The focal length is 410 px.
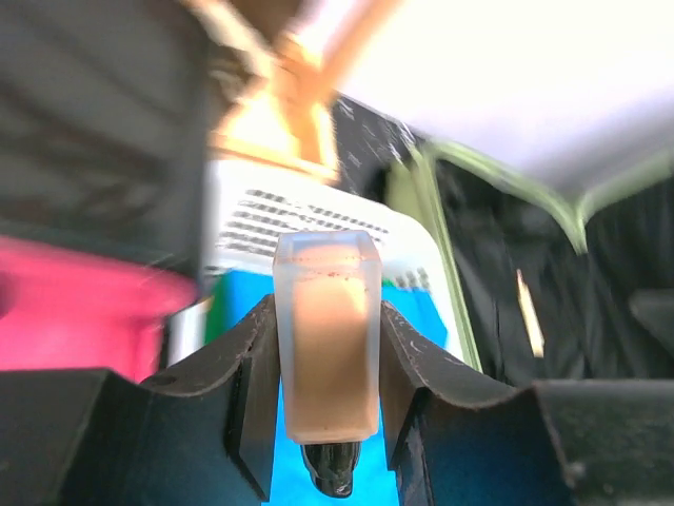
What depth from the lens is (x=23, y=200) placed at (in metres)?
0.160

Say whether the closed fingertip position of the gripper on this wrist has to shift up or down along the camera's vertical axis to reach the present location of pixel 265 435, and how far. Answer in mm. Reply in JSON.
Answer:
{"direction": "down", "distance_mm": 25}

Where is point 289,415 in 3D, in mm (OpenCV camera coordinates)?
(-16, 51, 131)

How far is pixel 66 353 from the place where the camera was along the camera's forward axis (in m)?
0.232

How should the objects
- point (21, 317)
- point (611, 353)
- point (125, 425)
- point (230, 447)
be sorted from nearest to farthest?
point (125, 425) < point (230, 447) < point (21, 317) < point (611, 353)

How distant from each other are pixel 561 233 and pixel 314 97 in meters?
0.499

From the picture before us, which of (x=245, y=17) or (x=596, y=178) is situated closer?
(x=245, y=17)

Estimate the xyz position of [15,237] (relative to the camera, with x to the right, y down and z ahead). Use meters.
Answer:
(-0.122, -0.007, 0.153)

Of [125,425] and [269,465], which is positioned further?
[269,465]

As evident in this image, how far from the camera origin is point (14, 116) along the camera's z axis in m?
0.171

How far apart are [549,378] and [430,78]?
0.496 meters

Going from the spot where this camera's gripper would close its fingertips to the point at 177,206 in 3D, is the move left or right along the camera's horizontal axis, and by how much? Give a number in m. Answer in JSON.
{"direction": "left", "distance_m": 0.076}

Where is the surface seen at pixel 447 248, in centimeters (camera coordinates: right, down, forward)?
(11.6, -0.9, 44.0)

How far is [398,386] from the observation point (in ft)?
0.320

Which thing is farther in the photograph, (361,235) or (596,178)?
(596,178)

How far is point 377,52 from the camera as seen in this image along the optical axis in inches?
23.35

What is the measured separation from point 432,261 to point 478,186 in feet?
0.811

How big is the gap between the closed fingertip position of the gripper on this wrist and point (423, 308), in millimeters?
257

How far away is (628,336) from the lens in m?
0.647

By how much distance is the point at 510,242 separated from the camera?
2.401 ft

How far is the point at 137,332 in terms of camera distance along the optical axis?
24.3 cm

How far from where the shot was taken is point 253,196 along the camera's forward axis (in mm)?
353

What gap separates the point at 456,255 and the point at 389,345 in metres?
0.519

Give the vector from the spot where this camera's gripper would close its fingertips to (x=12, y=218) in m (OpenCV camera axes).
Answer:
(-0.122, -0.034, 0.005)

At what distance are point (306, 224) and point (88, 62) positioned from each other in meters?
0.226

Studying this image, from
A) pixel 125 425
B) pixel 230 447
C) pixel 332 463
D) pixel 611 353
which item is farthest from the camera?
pixel 611 353

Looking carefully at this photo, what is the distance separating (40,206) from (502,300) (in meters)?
0.604
